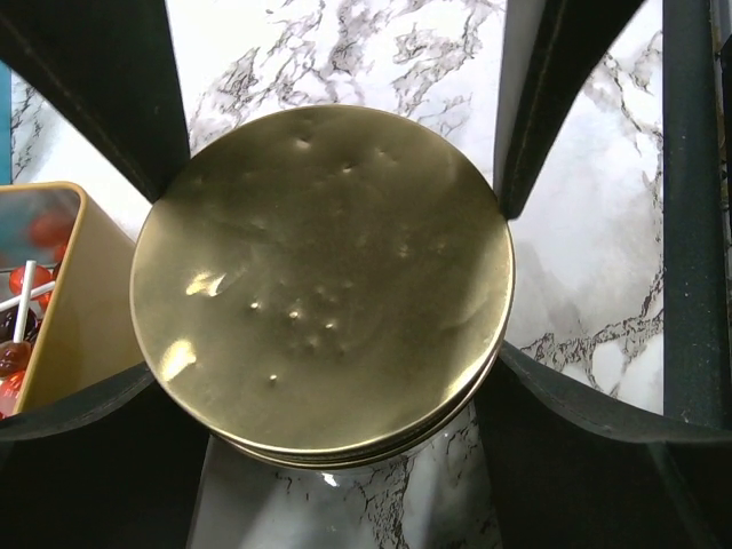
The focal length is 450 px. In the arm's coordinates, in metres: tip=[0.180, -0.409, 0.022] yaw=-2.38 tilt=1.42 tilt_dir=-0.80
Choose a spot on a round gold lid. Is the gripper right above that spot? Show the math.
Round gold lid: pixel (324, 265)
Going straight down, the gripper lands at: (349, 336)
Error right in the image ≈ 0.002 m
Error up in the image ≈ -0.011 m, ignoring height (the point only appears above the landing spot because of the viewpoint)
Image right, in the arm's axes = (cos(yaw), sin(yaw)) = (cos(-2.38), sin(-2.38)) = (-0.724, -0.690)
Image up, in the arm's axes = (-sin(yaw), cos(yaw)) = (0.690, -0.724)
Move = error right × image right + error up × image up = 0.002 × (-0.724, -0.690) + (-0.011) × (0.690, -0.724) = (-0.009, 0.007) m
Goal = tip + move = (0.180, -0.409) + (-0.009, 0.007) = (0.171, -0.402) m
Length of the move = √((-0.009)² + 0.007²) = 0.011 m
Lined up (within 0.02 m)? 0.011 < 0.02, so yes
